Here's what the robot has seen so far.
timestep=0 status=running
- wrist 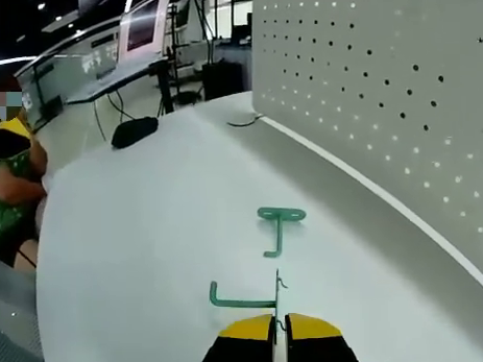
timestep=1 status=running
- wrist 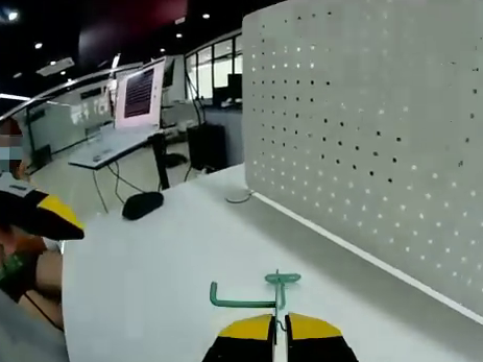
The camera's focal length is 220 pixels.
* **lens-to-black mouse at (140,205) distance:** 43.3 cm
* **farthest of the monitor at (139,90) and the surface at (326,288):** the monitor at (139,90)
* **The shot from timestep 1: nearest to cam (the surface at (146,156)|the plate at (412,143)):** the plate at (412,143)
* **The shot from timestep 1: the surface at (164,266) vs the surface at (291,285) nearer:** the surface at (291,285)
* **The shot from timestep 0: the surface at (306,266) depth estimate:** 16.7 cm
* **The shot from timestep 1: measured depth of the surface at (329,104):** 26.2 cm
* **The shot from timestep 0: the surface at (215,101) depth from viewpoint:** 49.6 cm
